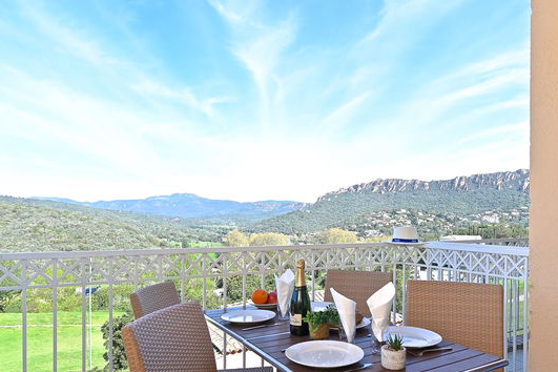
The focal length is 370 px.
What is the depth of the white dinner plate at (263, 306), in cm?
228.3
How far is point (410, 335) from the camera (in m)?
1.683
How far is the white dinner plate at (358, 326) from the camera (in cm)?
189.3
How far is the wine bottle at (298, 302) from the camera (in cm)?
182.5
